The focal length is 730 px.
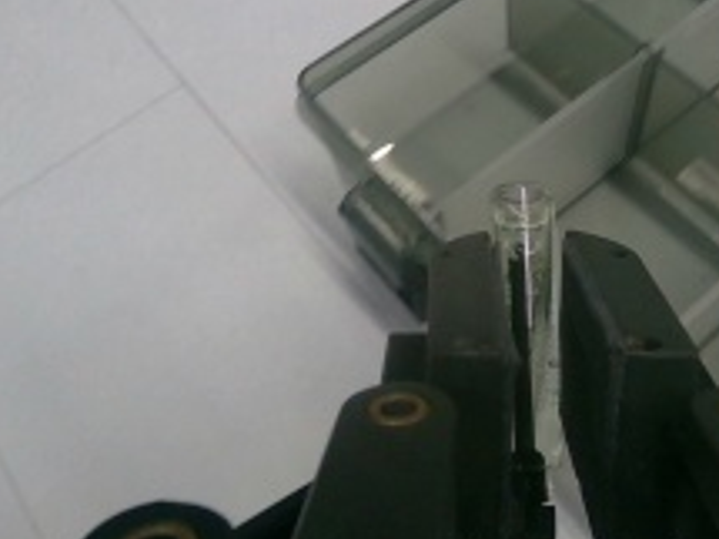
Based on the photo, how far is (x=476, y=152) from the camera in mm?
197

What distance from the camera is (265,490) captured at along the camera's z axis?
0.559ft

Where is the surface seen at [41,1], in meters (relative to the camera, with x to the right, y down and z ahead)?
(-0.105, -0.090, 0.258)

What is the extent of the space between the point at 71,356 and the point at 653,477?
16.1cm

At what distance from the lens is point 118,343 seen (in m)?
0.195

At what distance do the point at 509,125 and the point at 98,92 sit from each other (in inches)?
5.00

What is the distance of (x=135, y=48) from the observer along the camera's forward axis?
0.789 feet

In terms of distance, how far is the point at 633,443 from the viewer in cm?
7.1

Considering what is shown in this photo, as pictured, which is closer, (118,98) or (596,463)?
(596,463)

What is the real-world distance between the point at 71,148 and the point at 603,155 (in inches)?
6.04

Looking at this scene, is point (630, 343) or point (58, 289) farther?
point (58, 289)

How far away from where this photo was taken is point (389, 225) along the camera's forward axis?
6.16 inches

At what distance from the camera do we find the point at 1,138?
23.3 centimetres

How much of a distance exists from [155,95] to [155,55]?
1.6cm

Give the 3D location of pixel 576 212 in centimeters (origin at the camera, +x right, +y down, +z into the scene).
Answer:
(5.6, -1.5, 18.3)

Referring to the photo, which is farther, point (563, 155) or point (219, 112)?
point (219, 112)

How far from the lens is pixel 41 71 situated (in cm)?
24.3

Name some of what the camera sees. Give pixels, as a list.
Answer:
- small clear tube (523, 252)
